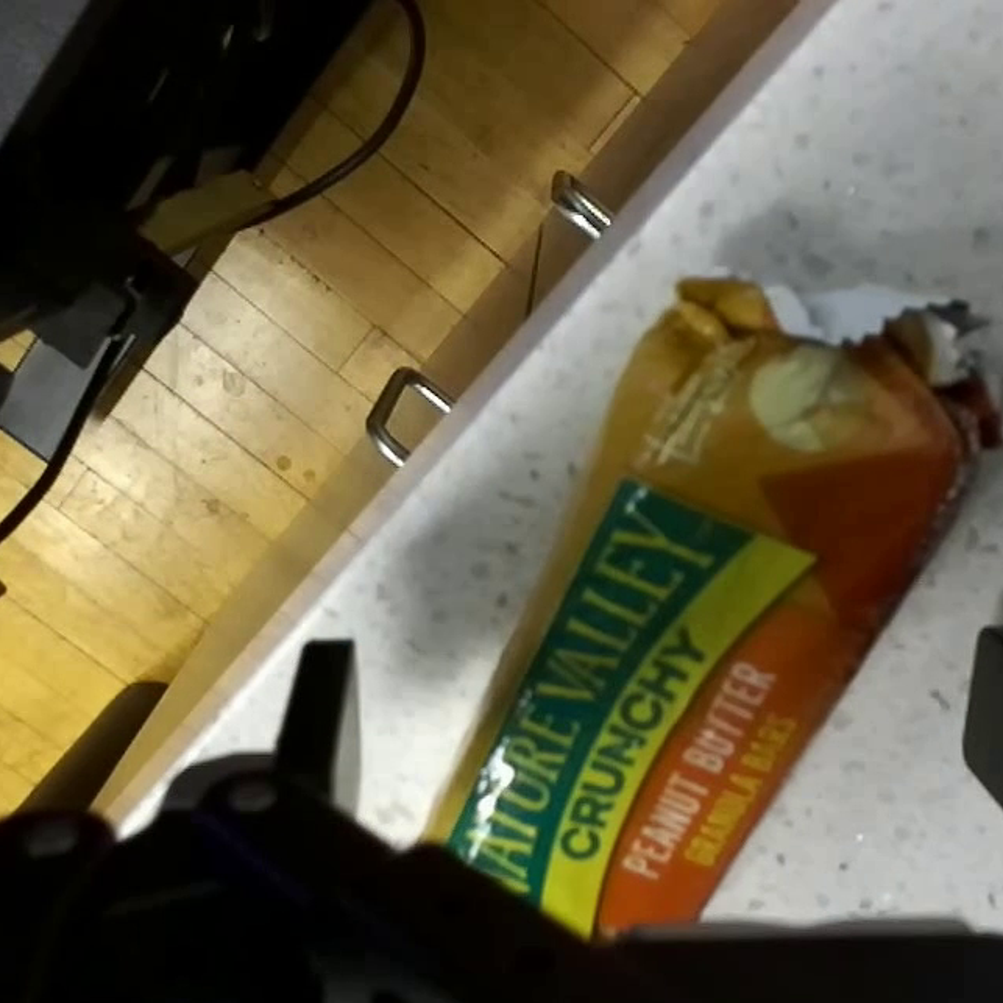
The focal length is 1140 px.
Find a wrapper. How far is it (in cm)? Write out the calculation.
Location: (782, 468)
Edges: (576, 496), (856, 670)
Size in the image = sqrt((856 - 576)**2 + (670 - 496)**2) = 330 px
True size ~ 4.0 cm
Depth = focal length * true size / size in the image = 1140 * 4.0 / 330 = 13.8 cm
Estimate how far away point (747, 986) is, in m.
0.09
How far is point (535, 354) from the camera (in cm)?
15.5
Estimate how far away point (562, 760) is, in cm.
14.8
